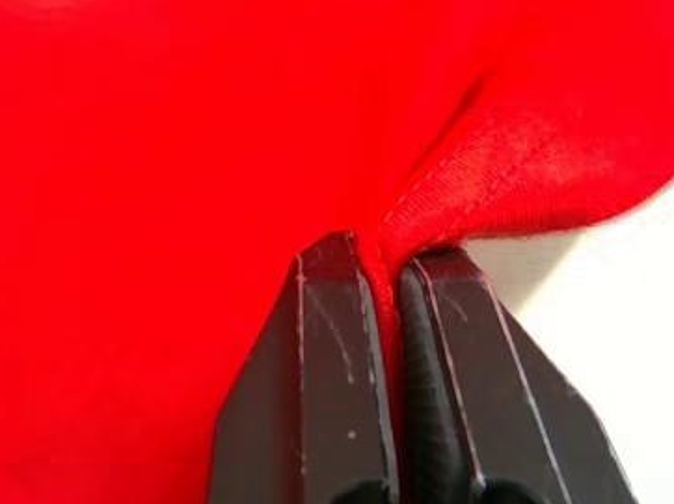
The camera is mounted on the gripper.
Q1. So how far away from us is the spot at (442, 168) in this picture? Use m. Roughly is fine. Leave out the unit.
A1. 0.09

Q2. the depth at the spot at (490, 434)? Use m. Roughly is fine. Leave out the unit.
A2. 0.06

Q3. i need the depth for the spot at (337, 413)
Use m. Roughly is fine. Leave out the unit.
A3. 0.06

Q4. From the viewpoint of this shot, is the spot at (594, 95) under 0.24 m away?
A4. Yes

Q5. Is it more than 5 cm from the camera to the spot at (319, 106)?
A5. Yes

